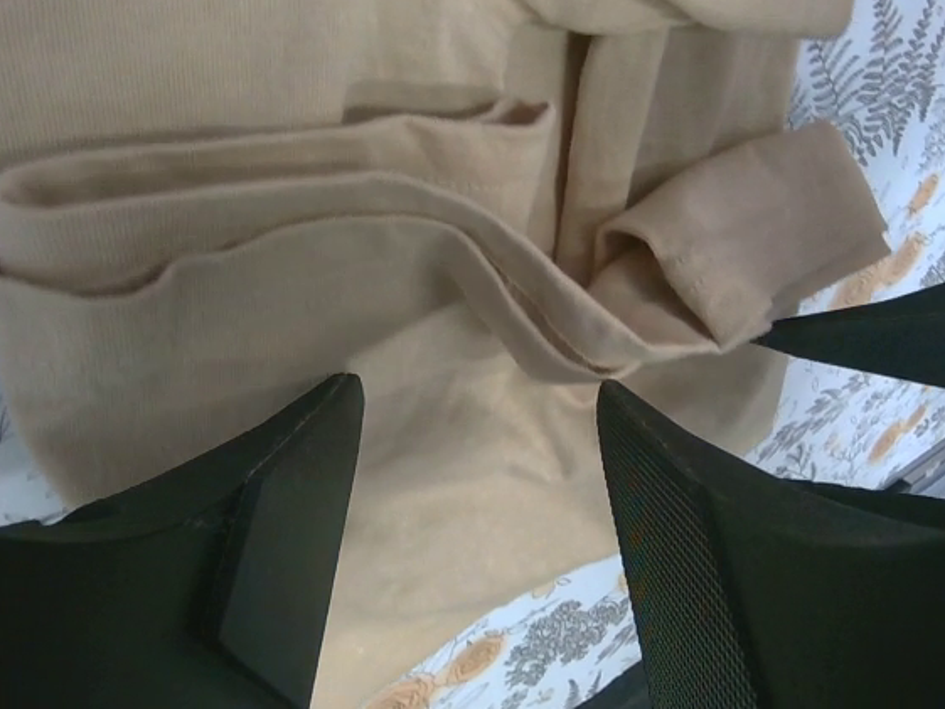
**Should the TCP slide left or right to align with the tan cloth @ (x=174, y=287)?**
Left.

**Quick one: depth of the tan cloth @ (x=174, y=287)?**
10.4cm.

